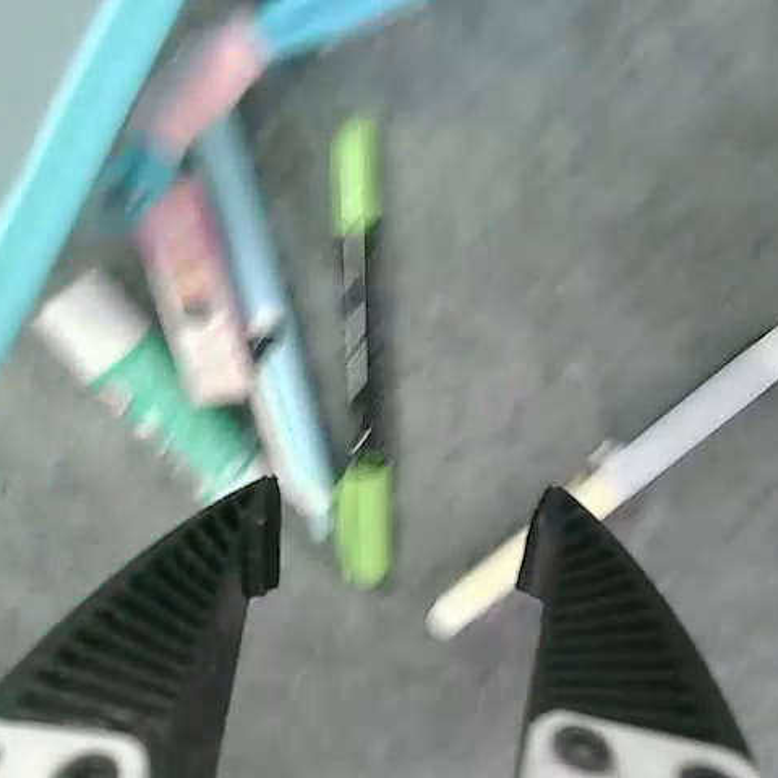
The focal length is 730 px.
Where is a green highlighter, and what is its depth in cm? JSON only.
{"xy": [367, 490], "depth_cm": 22.2}
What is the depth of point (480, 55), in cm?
18.9
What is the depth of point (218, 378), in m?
0.20
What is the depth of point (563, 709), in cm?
8.3
